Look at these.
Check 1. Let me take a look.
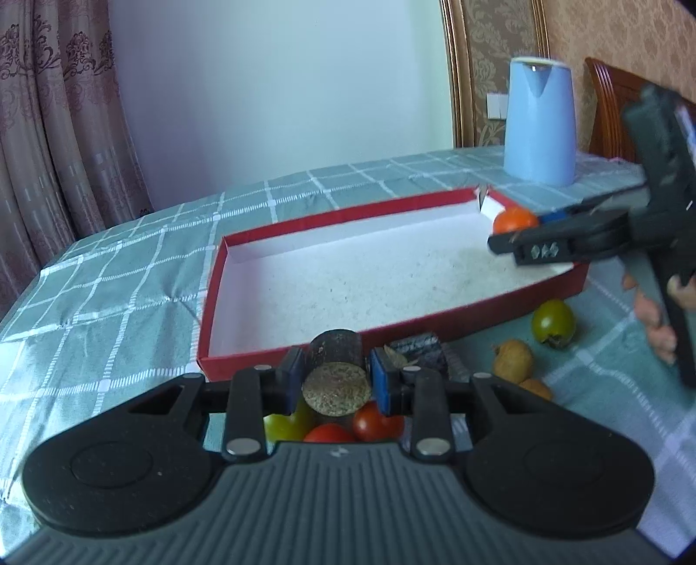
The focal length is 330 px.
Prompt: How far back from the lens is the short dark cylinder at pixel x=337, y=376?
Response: 13.2cm

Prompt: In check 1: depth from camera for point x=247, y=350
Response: 22.9cm

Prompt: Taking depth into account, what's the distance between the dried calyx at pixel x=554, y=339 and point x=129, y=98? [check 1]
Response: 143.2cm

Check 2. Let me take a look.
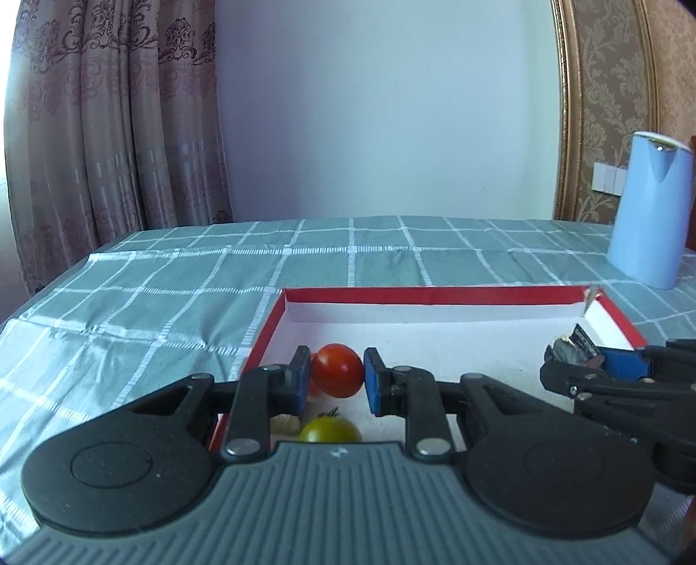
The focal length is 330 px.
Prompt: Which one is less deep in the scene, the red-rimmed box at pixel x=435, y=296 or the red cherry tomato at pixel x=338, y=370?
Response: the red cherry tomato

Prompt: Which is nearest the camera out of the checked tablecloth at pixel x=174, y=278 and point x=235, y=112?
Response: the checked tablecloth at pixel x=174, y=278

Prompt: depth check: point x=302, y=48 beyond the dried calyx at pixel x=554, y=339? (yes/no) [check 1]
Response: yes

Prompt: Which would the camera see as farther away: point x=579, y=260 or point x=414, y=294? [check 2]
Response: point x=579, y=260

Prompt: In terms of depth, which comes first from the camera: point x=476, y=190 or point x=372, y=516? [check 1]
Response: point x=372, y=516

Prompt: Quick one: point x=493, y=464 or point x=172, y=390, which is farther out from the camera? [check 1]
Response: point x=172, y=390

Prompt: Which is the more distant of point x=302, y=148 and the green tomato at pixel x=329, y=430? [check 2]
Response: point x=302, y=148

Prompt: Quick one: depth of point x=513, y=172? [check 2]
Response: 91.6cm

